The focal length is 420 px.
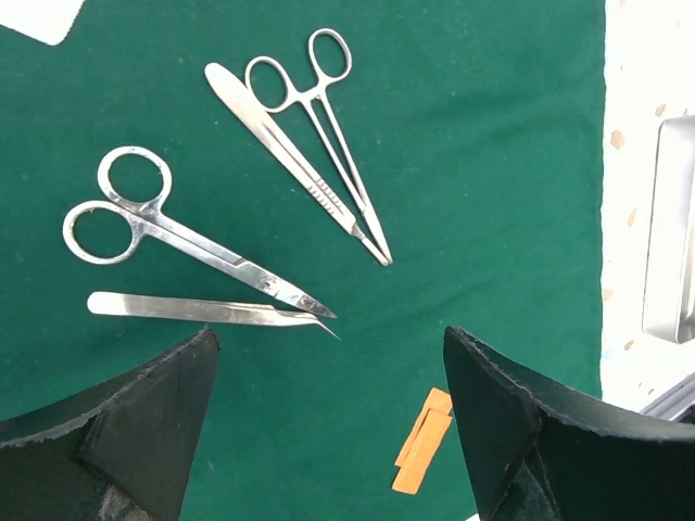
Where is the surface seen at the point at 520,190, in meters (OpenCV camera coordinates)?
(0.114, -0.050, 0.289)

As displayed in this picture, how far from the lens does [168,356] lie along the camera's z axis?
4.50 inches

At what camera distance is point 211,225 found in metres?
0.200

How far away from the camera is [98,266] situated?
181 mm

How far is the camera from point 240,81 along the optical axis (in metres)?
0.195

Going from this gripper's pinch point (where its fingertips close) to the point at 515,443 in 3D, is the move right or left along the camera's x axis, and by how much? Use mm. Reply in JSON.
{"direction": "right", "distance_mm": 42}

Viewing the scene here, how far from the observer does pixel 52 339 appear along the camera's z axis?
17.8 cm

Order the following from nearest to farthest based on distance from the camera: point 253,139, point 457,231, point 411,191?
point 253,139, point 411,191, point 457,231

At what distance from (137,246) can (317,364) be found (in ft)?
0.367

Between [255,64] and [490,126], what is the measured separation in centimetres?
14.9

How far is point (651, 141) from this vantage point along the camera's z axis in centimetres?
35.5

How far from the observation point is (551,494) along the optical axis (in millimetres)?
72

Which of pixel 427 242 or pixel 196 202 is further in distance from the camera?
pixel 427 242

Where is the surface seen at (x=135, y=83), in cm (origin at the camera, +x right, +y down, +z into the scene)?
(-9.2, -7.6, 17.6)

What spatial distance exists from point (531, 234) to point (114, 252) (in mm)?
260

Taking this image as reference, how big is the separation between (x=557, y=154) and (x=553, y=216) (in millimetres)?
44

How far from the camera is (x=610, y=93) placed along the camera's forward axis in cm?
32.1

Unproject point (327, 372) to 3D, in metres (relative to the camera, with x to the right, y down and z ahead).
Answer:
(-0.016, 0.062, 0.242)

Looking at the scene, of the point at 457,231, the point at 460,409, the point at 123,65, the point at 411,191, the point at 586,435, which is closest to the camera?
the point at 586,435

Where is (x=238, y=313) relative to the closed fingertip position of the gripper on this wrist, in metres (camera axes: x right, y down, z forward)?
(-0.050, 0.000, 0.063)

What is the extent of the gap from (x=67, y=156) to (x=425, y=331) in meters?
0.209

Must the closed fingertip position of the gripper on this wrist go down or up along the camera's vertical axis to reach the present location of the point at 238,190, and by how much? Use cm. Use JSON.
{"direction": "up", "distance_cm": 6.0}

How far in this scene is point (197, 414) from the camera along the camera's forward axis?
126 mm

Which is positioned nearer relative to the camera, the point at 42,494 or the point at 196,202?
the point at 42,494

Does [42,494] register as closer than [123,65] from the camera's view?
Yes

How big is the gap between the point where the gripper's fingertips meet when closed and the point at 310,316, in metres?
0.084

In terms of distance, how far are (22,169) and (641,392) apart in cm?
51.3
